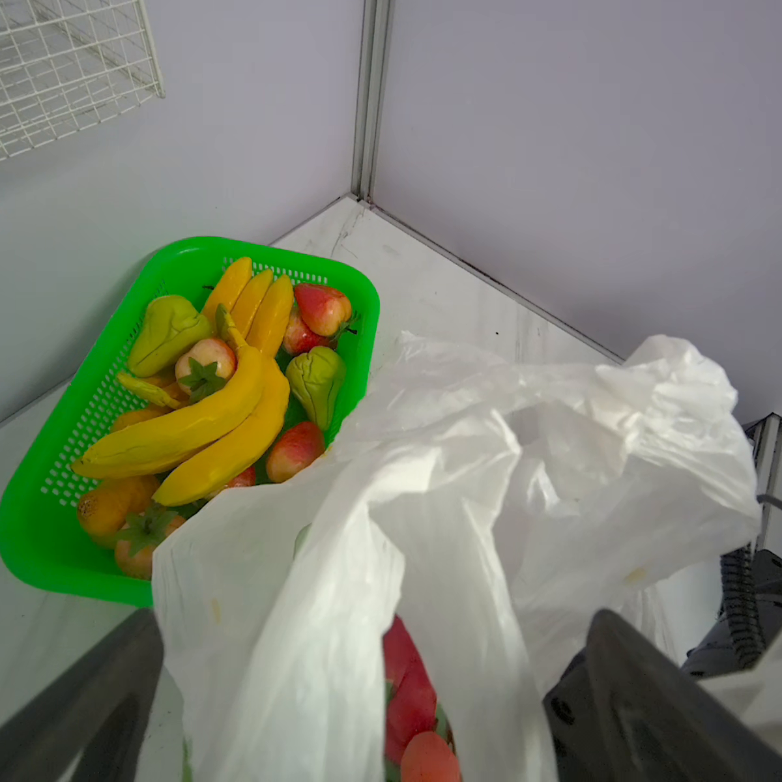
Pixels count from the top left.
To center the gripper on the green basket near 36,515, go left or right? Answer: Left.
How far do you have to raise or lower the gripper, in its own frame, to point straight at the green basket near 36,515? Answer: Down: 15.7 cm.
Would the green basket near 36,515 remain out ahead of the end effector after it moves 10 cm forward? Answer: Yes.
